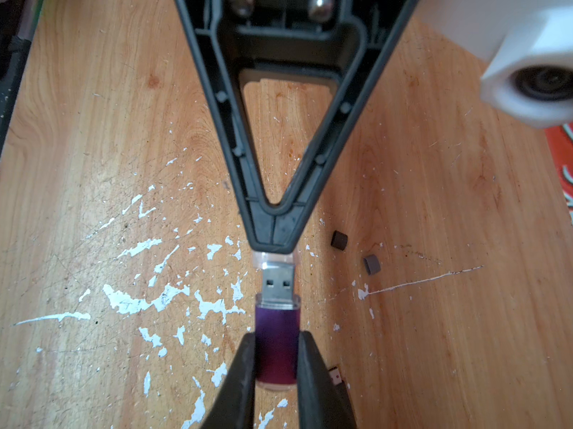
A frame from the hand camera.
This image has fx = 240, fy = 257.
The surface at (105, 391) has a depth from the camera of 8 inches.
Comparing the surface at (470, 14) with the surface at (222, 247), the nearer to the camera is the surface at (470, 14).
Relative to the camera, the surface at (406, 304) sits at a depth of 11 inches.
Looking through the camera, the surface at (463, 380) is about 11 inches away.
